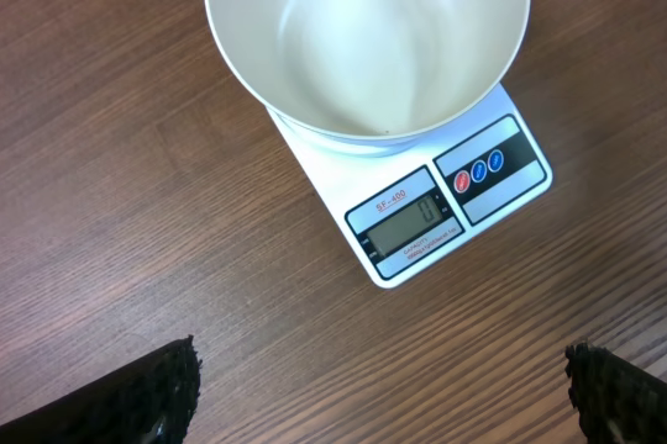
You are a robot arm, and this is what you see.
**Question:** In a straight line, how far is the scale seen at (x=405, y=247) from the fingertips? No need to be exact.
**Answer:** ~19 cm

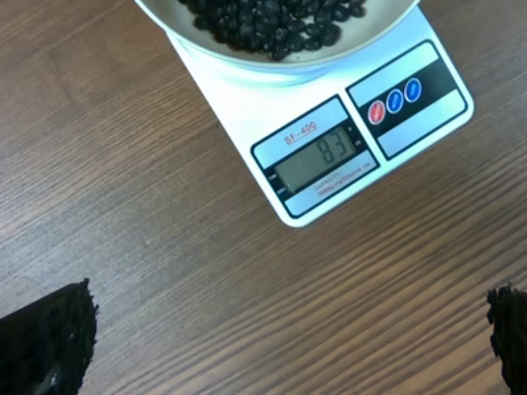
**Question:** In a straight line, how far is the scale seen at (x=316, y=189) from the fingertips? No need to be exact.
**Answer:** ~18 cm

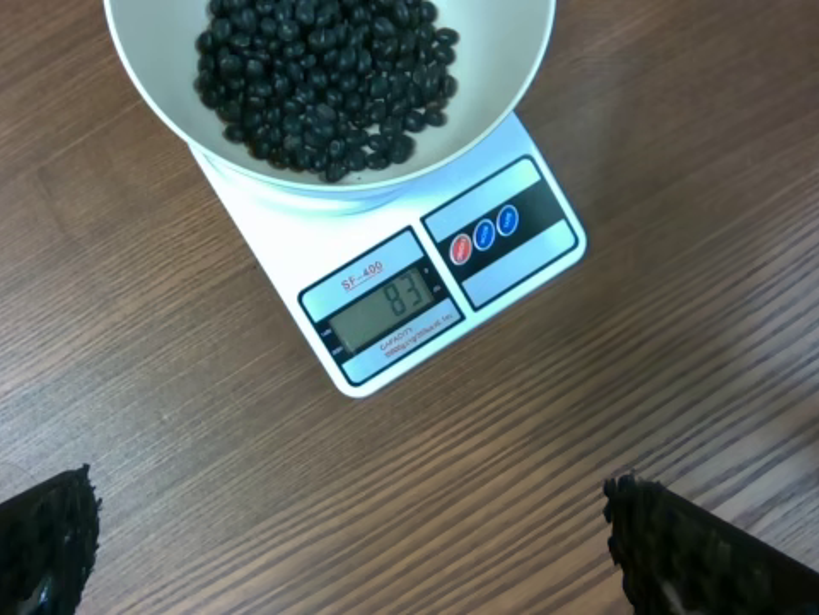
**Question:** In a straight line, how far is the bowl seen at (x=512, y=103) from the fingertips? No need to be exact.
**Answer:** ~16 cm

